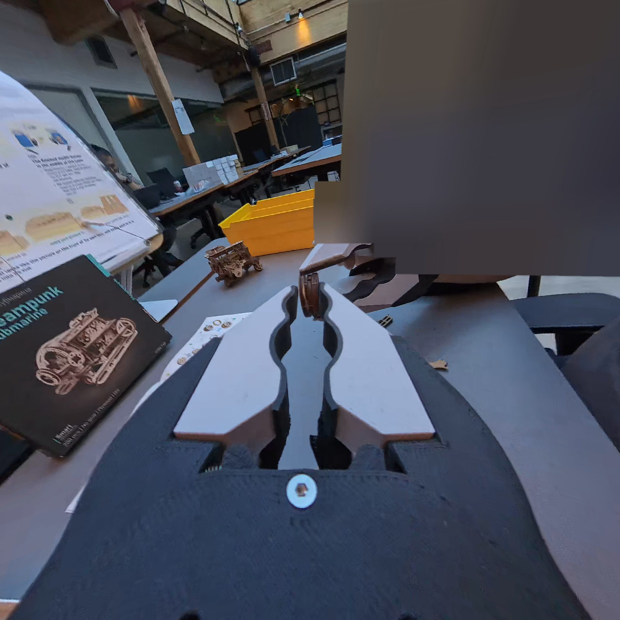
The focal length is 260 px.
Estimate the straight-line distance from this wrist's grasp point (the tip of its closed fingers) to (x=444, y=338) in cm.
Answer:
23.4

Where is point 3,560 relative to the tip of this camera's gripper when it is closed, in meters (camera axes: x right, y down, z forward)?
(-0.265, 0.232, 0.073)

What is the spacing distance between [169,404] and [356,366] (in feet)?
0.18

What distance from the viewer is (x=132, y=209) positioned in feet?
1.66

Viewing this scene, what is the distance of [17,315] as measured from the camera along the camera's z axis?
28.8 centimetres

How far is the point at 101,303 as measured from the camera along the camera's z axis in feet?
1.18

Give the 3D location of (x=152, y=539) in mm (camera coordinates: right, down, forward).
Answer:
(-27, 39, 44)

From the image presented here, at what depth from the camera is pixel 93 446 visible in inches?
11.97

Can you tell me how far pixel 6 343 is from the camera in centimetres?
27.5

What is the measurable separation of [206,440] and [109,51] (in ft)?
23.43

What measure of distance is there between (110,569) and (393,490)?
0.05 metres

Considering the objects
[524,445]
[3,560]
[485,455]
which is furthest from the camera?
[3,560]

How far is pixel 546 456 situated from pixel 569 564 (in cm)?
6.5

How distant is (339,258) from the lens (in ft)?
0.51

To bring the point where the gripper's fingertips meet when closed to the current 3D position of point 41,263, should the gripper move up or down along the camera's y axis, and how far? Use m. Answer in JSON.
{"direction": "up", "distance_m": 0.050}

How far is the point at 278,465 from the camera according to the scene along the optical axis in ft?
0.78

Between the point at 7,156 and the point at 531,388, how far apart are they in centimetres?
71.1

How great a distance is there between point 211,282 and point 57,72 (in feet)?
18.42

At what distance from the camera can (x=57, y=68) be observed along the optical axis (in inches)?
145.80

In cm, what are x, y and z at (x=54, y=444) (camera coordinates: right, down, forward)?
(-28.2, 14.8, 28.7)

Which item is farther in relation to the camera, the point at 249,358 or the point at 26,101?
the point at 26,101

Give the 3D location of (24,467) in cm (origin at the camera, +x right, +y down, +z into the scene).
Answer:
(-33.2, 18.3, 30.3)

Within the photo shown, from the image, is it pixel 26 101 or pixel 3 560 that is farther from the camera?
pixel 26 101

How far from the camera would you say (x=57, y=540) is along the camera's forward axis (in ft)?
0.75

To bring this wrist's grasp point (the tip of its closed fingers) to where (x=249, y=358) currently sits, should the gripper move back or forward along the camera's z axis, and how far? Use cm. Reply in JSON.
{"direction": "back", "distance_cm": 6.7}

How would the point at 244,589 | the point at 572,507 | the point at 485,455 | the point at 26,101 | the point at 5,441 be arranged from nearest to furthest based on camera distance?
the point at 244,589 < the point at 485,455 < the point at 572,507 < the point at 5,441 < the point at 26,101
